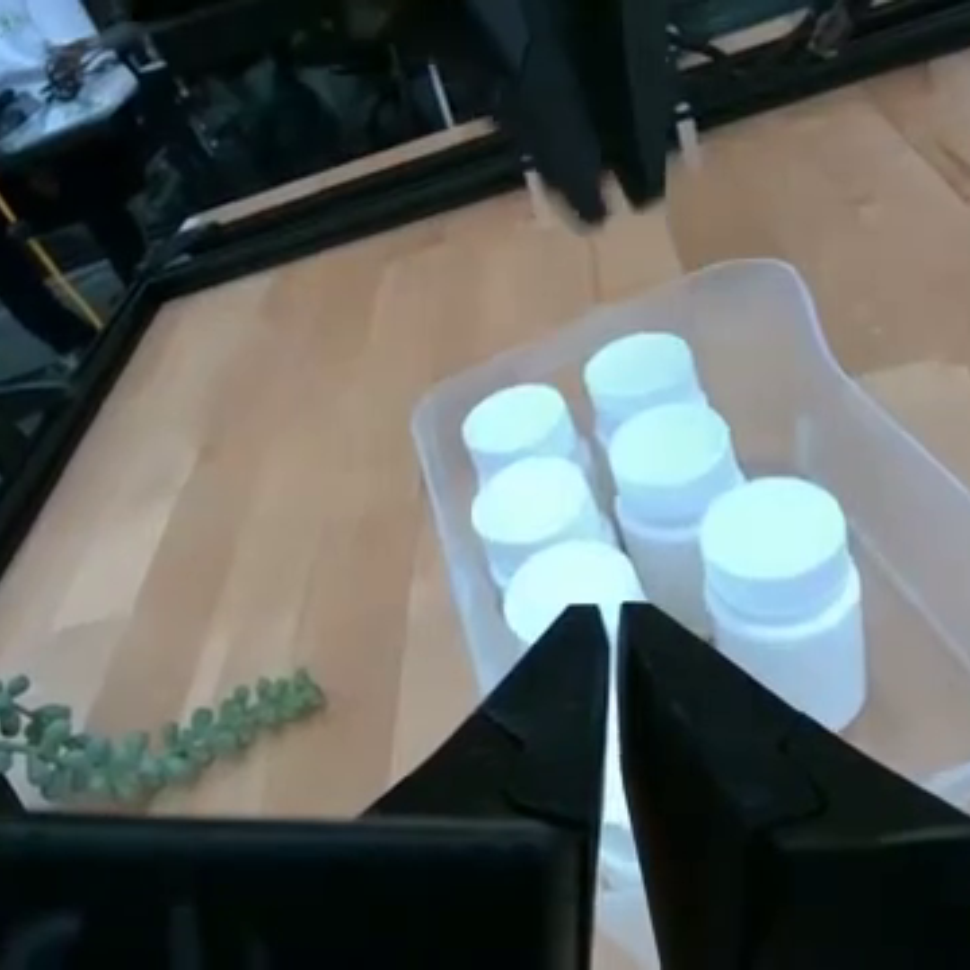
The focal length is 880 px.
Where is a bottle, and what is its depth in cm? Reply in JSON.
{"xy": [782, 594], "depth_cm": 21.2}
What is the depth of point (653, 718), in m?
0.082
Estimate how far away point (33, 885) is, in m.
0.036
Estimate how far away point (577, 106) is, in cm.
19.0
